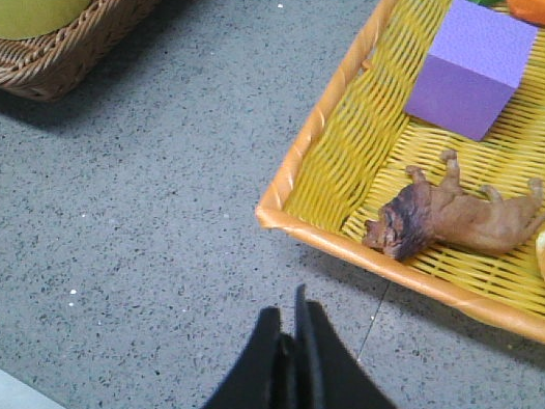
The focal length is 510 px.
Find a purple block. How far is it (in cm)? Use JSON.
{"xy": [470, 74], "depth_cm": 32.4}
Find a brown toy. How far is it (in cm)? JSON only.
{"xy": [427, 214], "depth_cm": 29.9}
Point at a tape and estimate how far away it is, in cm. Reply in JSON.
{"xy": [29, 3], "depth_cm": 42.7}
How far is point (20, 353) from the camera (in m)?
0.312
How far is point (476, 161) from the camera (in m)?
0.360
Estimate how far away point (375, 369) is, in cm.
29.4
